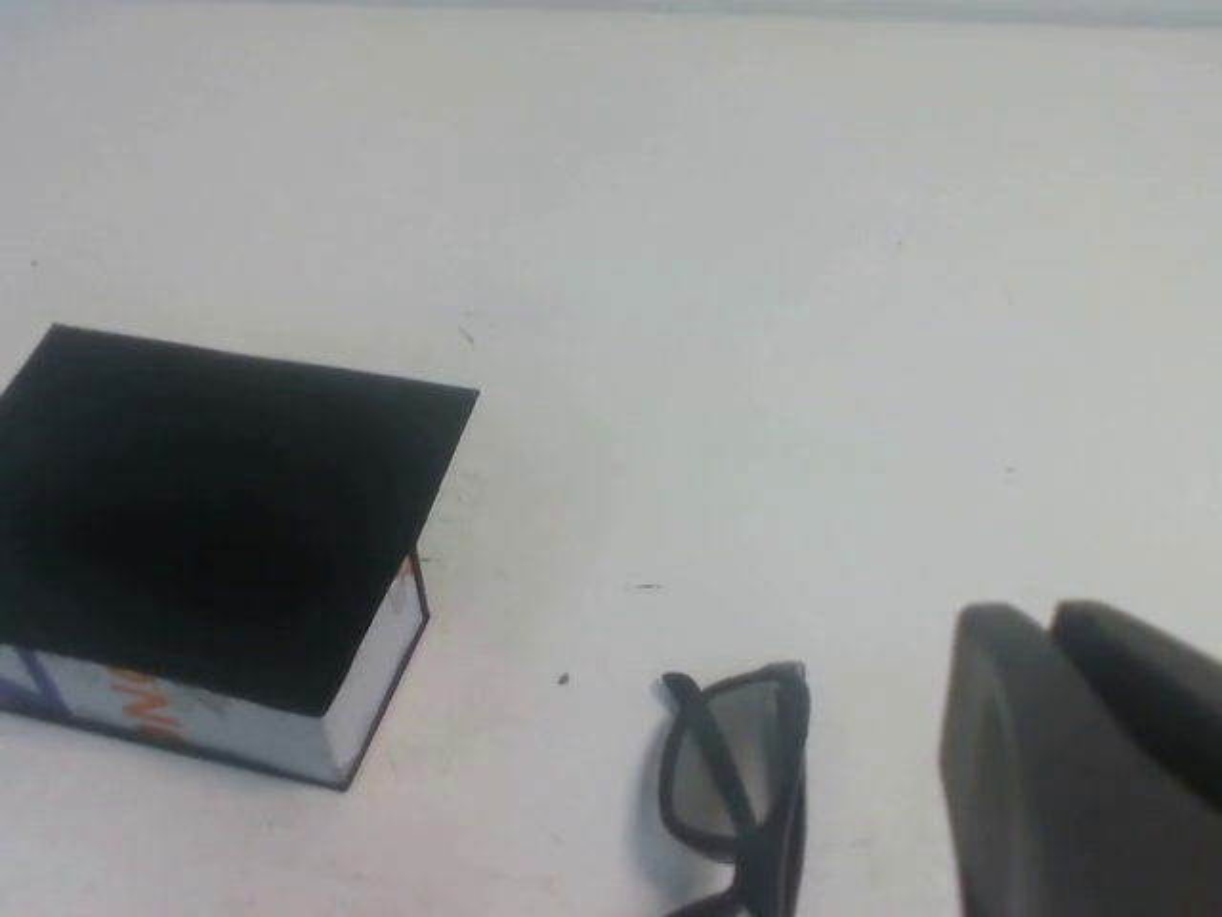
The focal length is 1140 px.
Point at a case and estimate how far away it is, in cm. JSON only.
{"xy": [212, 545], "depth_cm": 36.0}
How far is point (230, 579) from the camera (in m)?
0.351
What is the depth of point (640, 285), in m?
0.528
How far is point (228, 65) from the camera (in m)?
0.690
